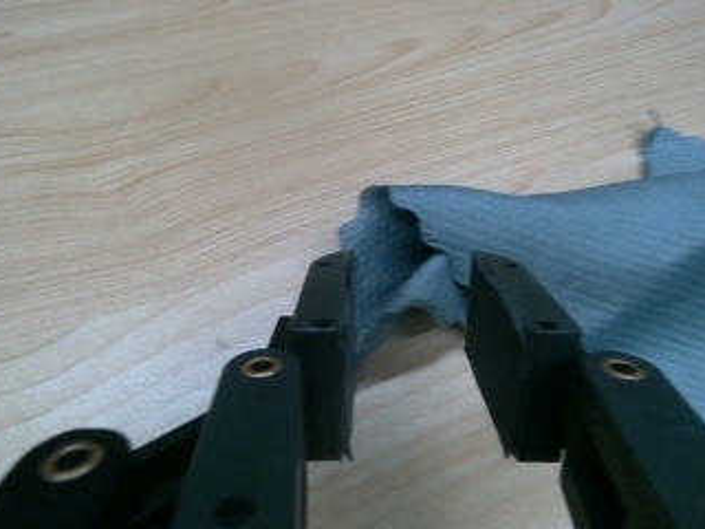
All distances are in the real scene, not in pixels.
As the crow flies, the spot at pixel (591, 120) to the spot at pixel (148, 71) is 7.4in.
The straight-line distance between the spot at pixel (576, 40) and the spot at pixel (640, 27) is 1.6in.
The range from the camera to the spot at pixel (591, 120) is 7.8in.
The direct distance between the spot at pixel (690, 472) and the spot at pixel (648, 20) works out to 10.7in.
